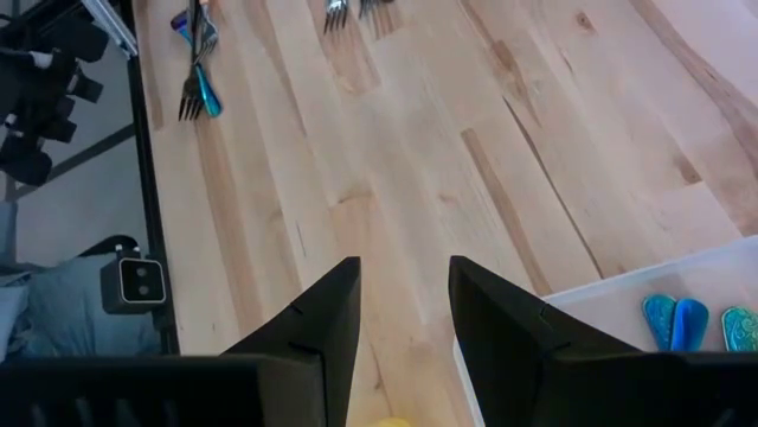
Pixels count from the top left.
the fork at (338, 17) left-right relation to gripper:
Left.
vertical gripper jog to the fork at (338, 17) in wrist frame:
10 centimeters up.
